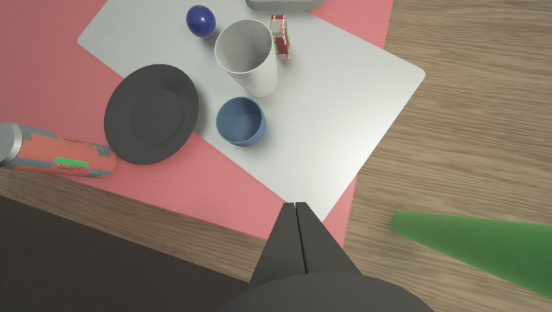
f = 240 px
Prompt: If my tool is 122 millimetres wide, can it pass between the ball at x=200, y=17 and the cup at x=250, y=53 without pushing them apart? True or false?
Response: false

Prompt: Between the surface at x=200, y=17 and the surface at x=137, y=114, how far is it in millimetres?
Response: 181

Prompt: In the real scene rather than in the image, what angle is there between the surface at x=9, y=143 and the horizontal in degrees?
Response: 0

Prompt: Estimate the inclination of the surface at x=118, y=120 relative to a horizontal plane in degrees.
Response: 21

